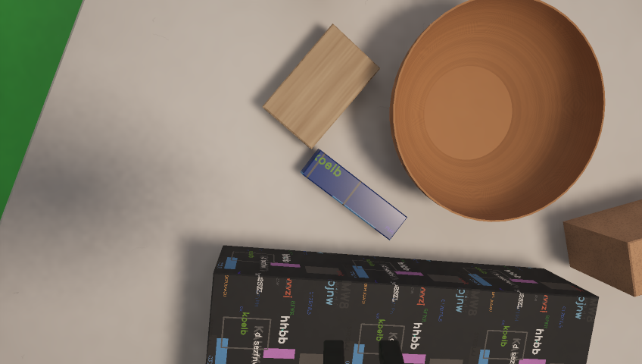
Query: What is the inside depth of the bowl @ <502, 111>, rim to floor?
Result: 47 millimetres
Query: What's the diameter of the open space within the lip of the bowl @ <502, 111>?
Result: 142 millimetres
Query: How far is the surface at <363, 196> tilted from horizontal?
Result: 0 degrees
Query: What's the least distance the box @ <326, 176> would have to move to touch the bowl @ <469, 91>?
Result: 27 millimetres
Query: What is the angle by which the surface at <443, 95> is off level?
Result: 0 degrees
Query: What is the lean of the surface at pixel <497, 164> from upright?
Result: 60 degrees
